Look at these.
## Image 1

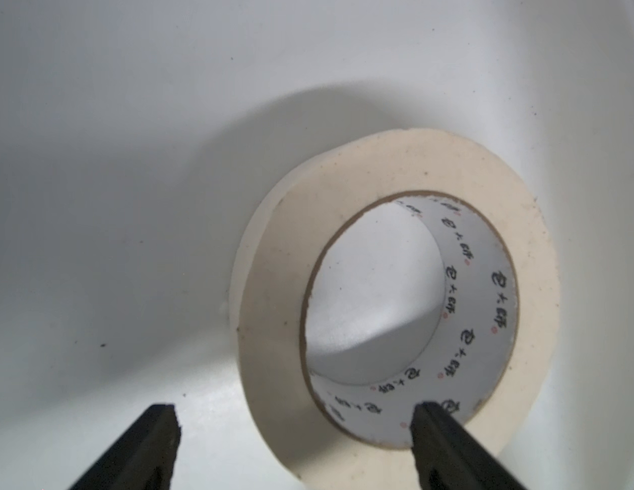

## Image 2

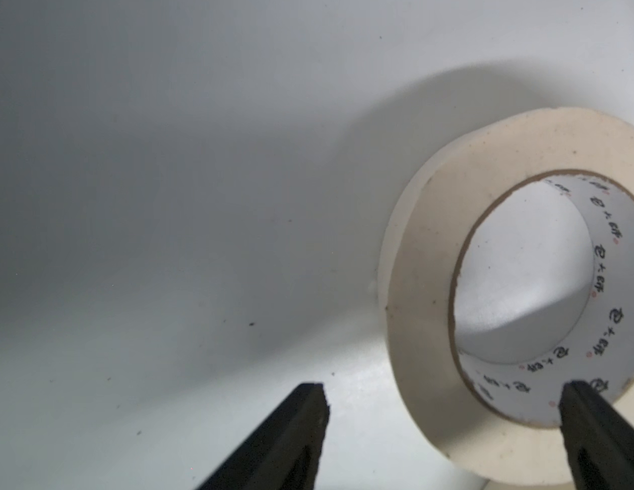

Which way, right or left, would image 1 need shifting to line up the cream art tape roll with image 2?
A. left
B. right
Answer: B
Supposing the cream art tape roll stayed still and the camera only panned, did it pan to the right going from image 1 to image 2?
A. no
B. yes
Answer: A
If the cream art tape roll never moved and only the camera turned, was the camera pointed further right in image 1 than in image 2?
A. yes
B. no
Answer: A
